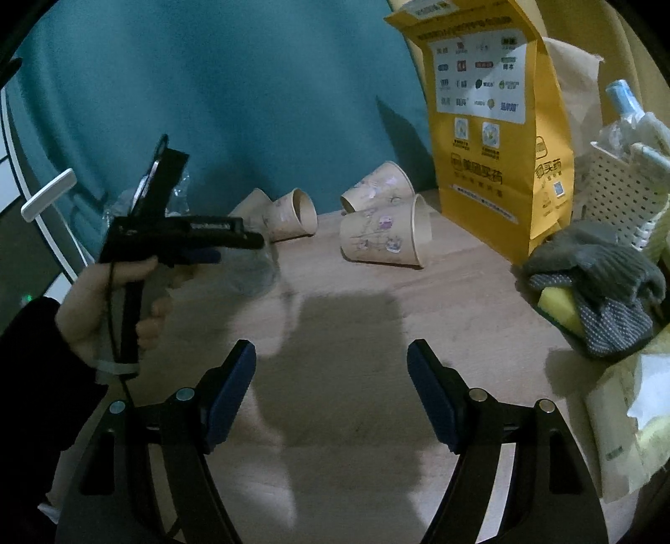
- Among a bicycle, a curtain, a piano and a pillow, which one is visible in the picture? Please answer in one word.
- Curtain
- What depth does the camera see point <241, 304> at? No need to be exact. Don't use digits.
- thirty centimetres
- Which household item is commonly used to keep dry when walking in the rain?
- An umbrella
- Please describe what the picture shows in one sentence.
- A hand holds a black device with a pistol-style grip over a tabletop bearing paper cups, a yellow paper bag, a grey cloth and a white basket, with dark gripper jaws in the foreground.
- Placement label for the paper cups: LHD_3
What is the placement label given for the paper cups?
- LHD_3
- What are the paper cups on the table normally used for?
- Holding drinks
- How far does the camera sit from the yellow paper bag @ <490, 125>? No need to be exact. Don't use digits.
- sixteen centimetres
